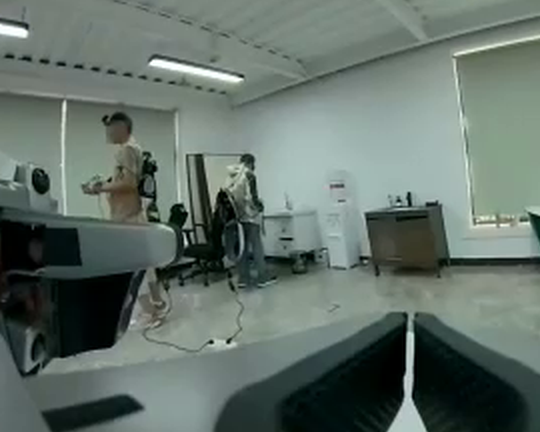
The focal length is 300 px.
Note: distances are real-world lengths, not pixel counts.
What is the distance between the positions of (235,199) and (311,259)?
5.575 ft

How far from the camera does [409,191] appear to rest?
366.3 centimetres

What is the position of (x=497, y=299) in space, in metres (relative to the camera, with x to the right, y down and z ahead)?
(1.906, 0.841, 2.155)

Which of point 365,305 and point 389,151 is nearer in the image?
point 365,305

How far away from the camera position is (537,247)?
252.4cm

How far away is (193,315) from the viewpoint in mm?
3262

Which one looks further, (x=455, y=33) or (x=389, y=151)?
(x=389, y=151)

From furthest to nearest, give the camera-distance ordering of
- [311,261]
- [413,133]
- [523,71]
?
[311,261], [413,133], [523,71]

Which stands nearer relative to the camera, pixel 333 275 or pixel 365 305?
pixel 365 305

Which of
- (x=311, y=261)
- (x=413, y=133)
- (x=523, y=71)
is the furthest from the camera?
(x=311, y=261)

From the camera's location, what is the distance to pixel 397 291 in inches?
118.31

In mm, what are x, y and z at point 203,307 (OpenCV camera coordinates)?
(-741, 964, 3478)

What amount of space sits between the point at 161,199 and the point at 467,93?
197.12 inches

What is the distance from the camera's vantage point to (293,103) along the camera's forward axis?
16.649 feet

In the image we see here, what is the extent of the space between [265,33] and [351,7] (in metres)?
1.13

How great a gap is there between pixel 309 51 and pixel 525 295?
3986 mm

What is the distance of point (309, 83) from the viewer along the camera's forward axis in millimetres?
4762

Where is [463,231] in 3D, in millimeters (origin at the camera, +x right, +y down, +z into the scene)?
(2301, 260, 3202)

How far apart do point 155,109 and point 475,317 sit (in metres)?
5.51

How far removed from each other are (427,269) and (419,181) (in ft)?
3.79

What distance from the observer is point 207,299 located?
3.73 m

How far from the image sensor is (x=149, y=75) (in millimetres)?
4824

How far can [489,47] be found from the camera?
102.61 inches
